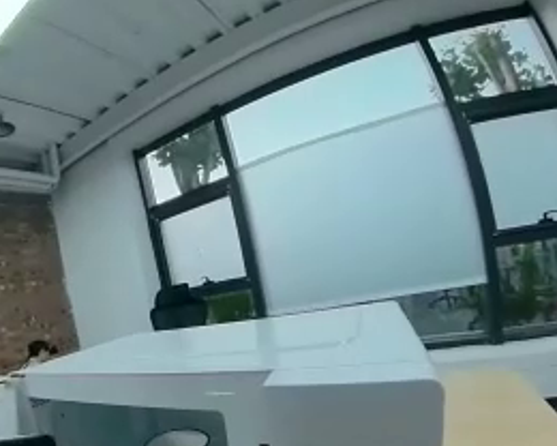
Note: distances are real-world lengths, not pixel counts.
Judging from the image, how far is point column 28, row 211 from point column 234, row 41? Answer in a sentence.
A straight line from point column 28, row 211 to point column 234, row 41 would be 2.57 meters long.

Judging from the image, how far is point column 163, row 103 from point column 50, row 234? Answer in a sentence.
A straight line from point column 163, row 103 to point column 50, row 234 would be 1.87 meters long.

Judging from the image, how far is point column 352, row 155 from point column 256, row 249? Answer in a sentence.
A straight line from point column 352, row 155 to point column 256, row 249 would be 1.02 meters long.

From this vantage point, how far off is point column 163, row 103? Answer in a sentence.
The camera is separated from point column 163, row 103 by 2.79 meters.

